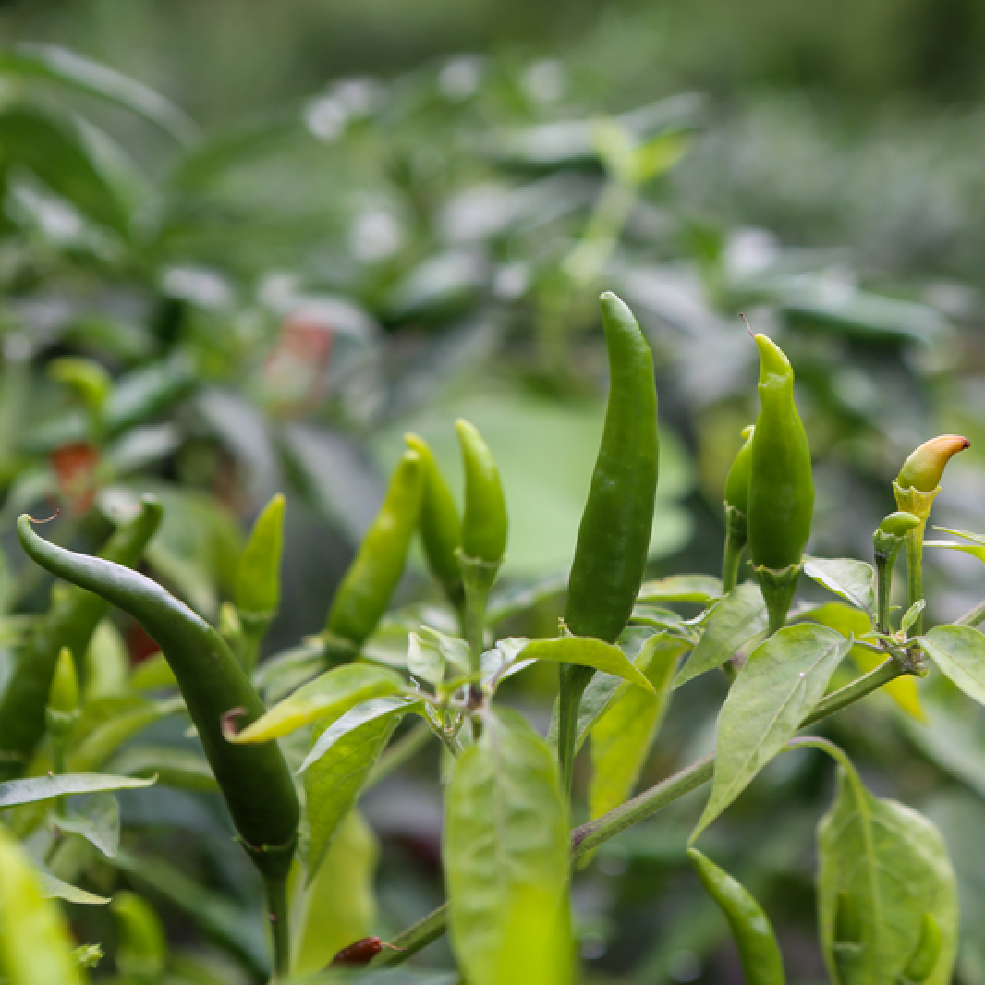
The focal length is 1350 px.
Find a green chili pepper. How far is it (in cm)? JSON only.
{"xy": [612, 510], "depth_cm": 20.4}
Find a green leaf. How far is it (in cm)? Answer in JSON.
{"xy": [769, 708], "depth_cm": 18.9}
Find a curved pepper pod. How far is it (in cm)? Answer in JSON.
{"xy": [202, 697], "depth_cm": 20.4}
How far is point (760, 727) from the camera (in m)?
0.188
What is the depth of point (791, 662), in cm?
19.3
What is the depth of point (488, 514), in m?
0.212
